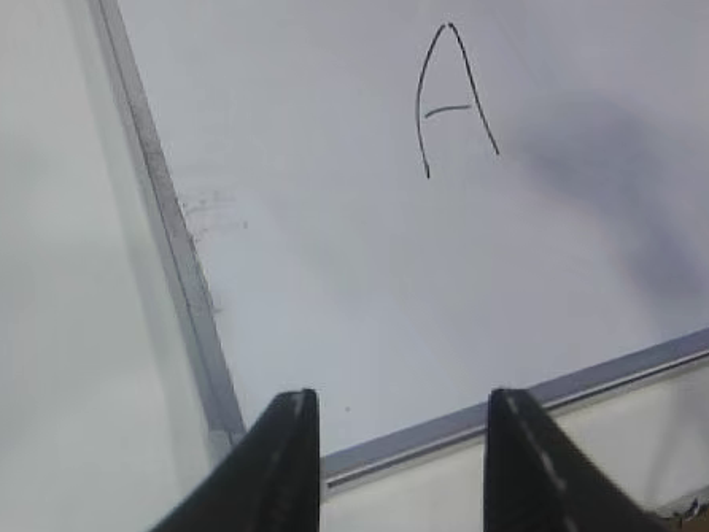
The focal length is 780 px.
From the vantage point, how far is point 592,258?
47.1cm

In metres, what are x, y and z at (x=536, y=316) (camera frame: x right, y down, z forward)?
(0.105, 0.029, 0.448)

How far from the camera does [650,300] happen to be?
460 millimetres

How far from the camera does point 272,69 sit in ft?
1.715

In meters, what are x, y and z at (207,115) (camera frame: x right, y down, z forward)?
(-0.093, -0.096, 0.498)

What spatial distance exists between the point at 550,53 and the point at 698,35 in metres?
0.121

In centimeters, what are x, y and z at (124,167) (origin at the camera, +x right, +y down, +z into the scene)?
(-13.9, -6.0, 48.1)

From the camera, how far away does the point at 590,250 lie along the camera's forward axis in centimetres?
47.3

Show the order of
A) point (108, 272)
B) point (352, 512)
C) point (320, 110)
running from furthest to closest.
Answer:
point (320, 110)
point (108, 272)
point (352, 512)

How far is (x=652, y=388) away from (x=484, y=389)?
10.0cm

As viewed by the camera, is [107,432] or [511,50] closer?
[107,432]

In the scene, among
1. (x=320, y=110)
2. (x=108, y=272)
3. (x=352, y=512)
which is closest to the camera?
(x=352, y=512)

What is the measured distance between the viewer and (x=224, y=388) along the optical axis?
41.2 cm

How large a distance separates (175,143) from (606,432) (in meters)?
0.304

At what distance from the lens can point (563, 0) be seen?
22.93 inches

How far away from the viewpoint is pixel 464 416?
41.6 centimetres

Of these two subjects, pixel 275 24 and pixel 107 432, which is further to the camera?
pixel 275 24

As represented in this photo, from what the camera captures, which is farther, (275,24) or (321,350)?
(275,24)

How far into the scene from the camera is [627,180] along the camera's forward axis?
0.502 m

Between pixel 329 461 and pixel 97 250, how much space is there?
0.585ft

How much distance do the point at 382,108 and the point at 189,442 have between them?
0.245 meters

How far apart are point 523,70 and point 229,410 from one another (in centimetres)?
31.1

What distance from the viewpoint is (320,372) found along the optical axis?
42.0 cm
